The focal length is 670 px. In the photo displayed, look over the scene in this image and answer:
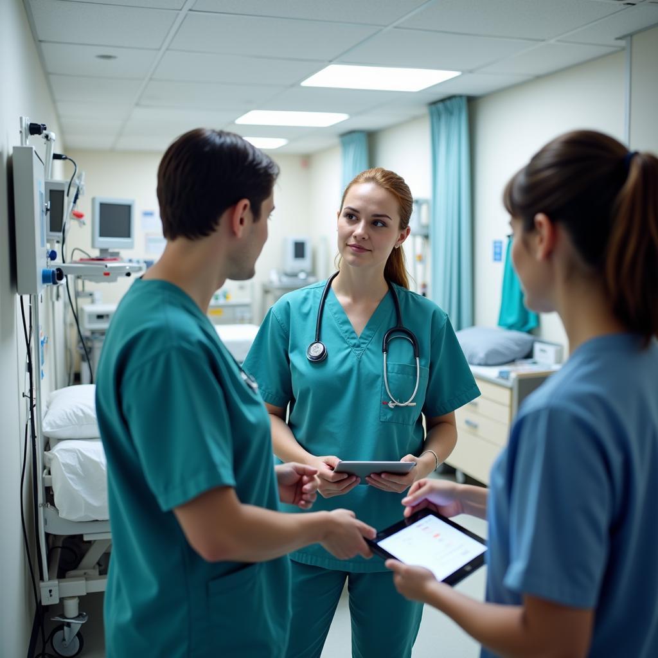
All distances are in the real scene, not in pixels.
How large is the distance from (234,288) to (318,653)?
6341 mm

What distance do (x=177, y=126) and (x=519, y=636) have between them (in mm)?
5669

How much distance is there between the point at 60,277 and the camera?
7.00 feet

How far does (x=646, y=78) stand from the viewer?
3182 millimetres

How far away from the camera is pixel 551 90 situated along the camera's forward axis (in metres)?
3.98

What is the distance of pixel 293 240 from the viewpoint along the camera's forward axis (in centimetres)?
751

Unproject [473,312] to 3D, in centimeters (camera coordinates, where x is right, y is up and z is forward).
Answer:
(104, 12, 482)

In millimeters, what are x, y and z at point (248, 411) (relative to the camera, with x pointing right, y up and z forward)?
(-123, -127, 1035)

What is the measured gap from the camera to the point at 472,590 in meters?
2.91

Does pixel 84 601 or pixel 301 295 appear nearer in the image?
pixel 301 295

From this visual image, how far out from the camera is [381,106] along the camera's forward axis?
4930 mm

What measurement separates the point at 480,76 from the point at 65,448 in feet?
10.2

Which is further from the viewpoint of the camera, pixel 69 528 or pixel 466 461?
pixel 466 461

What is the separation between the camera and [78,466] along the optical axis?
2414mm

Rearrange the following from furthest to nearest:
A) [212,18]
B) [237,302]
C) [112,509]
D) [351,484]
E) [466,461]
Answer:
[237,302]
[466,461]
[212,18]
[351,484]
[112,509]

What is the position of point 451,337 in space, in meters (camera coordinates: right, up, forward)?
(0.31, -0.02, 1.72)

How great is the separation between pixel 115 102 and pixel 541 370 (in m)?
3.39

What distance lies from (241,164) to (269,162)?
7 centimetres

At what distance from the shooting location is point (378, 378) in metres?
1.61

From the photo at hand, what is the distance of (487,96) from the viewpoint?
4.56 m

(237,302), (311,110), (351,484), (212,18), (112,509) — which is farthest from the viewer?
(237,302)

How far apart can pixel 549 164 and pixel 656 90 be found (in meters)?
2.77

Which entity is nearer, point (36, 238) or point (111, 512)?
point (111, 512)
